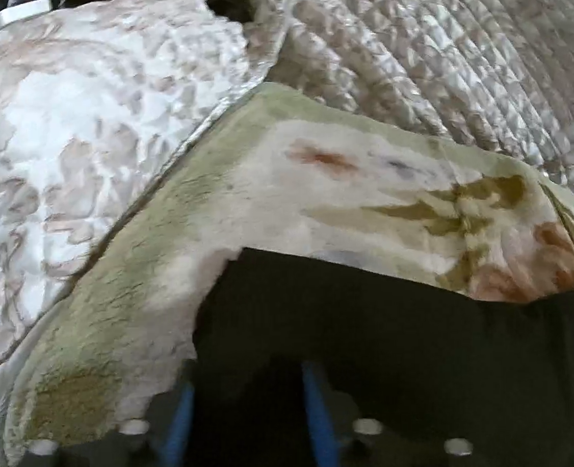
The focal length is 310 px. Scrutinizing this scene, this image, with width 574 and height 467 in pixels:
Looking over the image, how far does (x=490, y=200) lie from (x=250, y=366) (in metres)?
0.282

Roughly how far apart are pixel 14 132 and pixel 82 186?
5.3 centimetres

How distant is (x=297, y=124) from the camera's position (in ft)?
1.046

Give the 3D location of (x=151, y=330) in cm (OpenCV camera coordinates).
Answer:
(-5.8, 4.1, 12.1)

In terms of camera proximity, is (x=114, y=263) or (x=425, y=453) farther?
(x=114, y=263)

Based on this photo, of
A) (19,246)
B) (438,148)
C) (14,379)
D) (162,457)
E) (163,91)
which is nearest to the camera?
(162,457)

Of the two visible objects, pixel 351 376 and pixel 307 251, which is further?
pixel 307 251

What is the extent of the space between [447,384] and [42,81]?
260 mm

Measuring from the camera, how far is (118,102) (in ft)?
0.559

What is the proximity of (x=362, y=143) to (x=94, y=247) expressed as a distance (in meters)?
0.266

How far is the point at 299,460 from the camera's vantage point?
0.088 m

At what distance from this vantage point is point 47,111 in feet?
0.415

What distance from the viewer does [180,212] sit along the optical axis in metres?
0.181

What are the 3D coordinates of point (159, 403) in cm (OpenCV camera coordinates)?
(-3.8, 5.1, 7.9)

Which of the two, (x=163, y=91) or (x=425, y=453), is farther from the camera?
(x=163, y=91)

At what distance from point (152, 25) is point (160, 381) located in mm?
263

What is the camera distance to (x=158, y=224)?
0.562 ft

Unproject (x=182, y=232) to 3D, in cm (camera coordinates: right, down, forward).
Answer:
(-5.8, -0.1, 16.9)

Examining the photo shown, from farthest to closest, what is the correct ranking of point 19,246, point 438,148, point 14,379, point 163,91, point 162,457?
point 438,148 > point 163,91 > point 19,246 > point 14,379 > point 162,457

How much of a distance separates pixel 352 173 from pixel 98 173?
190 mm

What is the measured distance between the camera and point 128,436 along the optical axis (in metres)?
0.060

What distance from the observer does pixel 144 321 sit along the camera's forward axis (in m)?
0.124

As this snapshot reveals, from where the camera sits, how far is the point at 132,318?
12.4 centimetres
